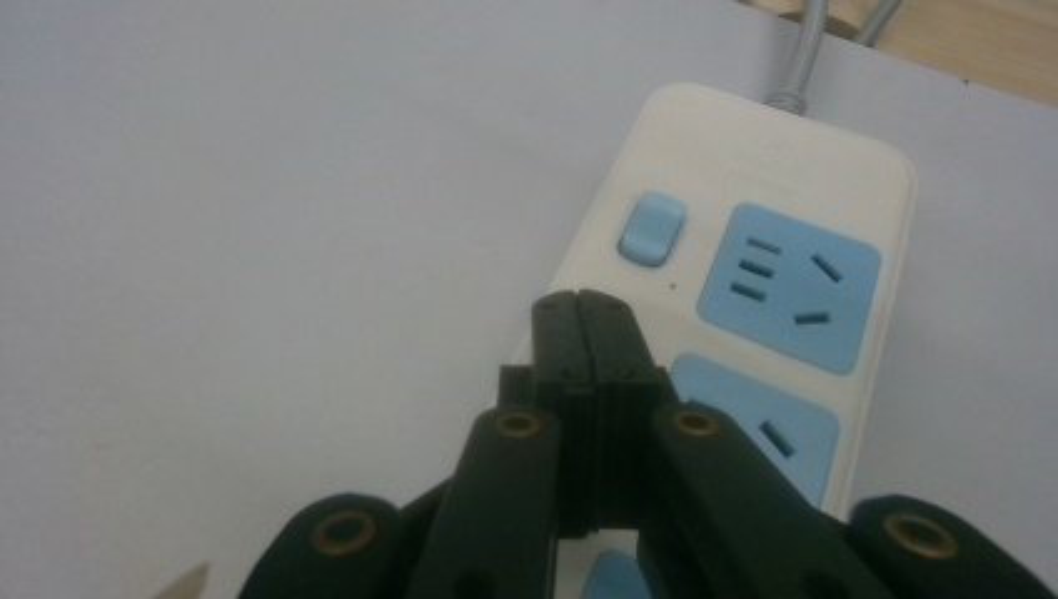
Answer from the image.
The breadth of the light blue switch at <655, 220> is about 1.1 cm.
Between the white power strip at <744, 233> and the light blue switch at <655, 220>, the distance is 2.1 cm.
